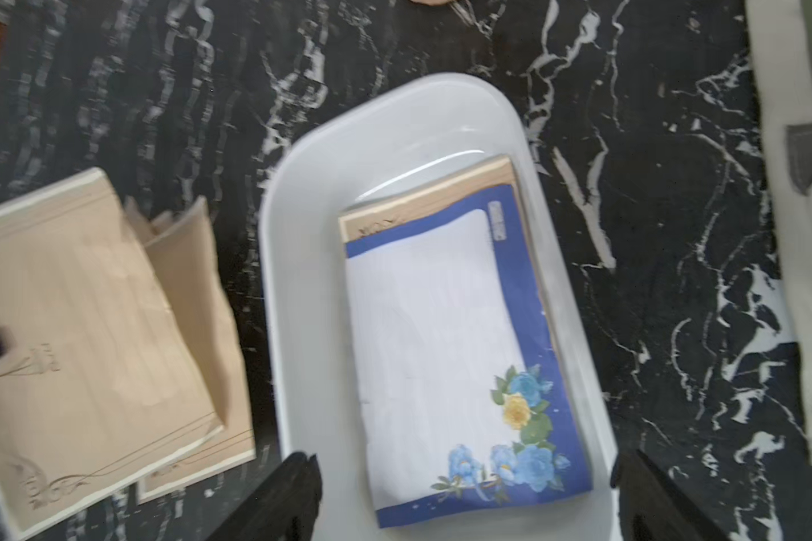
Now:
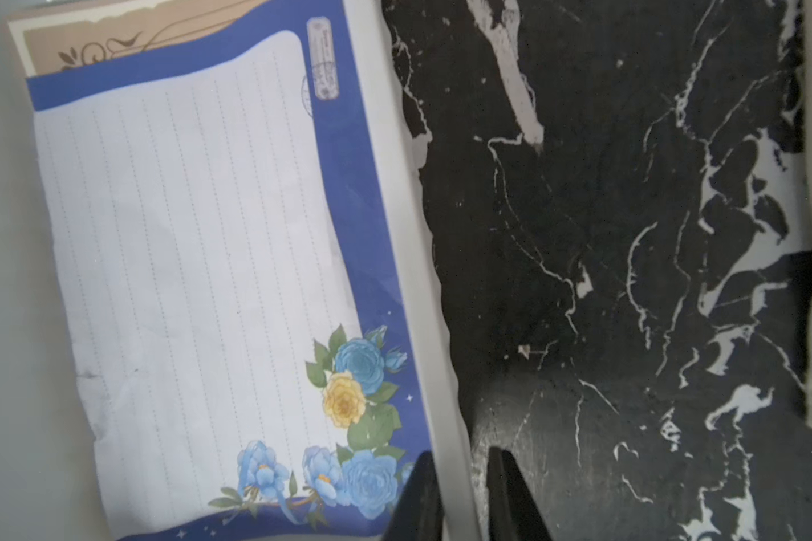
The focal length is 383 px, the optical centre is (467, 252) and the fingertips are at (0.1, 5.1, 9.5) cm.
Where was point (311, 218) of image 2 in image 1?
[492, 304]
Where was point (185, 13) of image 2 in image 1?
[421, 204]
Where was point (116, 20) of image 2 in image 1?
[387, 211]
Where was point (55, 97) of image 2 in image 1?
[356, 251]
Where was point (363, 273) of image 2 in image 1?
[523, 334]
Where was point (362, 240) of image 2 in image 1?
[522, 315]
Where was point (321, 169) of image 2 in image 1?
[498, 277]
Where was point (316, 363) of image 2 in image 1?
[497, 390]
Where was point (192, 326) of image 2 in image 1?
[422, 371]
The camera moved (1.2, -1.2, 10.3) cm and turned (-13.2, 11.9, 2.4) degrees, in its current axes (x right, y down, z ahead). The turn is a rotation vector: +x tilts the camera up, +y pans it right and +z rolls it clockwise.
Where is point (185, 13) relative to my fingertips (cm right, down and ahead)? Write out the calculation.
Match in image 1: (421, 204)
Lens distortion: small
With the camera's turn undone = (421, 204) rotated by (13.2, -11.9, -2.4) degrees = (327, 109)
Disparity in x = 327 - 185 = 142 px
Pixels from centre = 327 - 467 = -140 px
Depth = (focal length * move right - pixels from centre * move ahead) / disparity = (383 * 1.2 - (-140) * 10.3) / 142 = (459.6 - (-1442)) / 142 = 1901.6 / 142 = 13.4 cm
Right of the camera ≈ -9.9 cm
Down from the camera ≈ -7.8 cm
Offset = (right, down, depth) - fingertips = (-9.9, -7.8, 13.4) - (0.1, 5.1, 9.5) = (-10.0, -12.9, 3.9) cm
Would closing now pinch that exact spot? no
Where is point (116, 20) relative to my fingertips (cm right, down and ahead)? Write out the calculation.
Match in image 1: (387, 211)
Lens distortion: small
With the camera's turn undone = (387, 211) rotated by (13.2, -11.9, -2.4) degrees = (287, 117)
Disparity in x = 287 - 116 = 171 px
Pixels from centre = 287 - 467 = -180 px
Depth = (focal length * move right - pixels from centre * move ahead) / disparity = (383 * 1.2 - (-180) * 10.3) / 171 = (459.6 - (-1854)) / 171 = 2313.6 / 171 = 13.5 cm
Right of the camera ≈ -12.4 cm
Down from the camera ≈ -7.6 cm
Offset = (right, down, depth) - fingertips = (-12.4, -7.6, 13.5) - (0.1, 5.1, 9.5) = (-12.5, -12.7, 4.0) cm
Would closing now pinch that exact spot? no
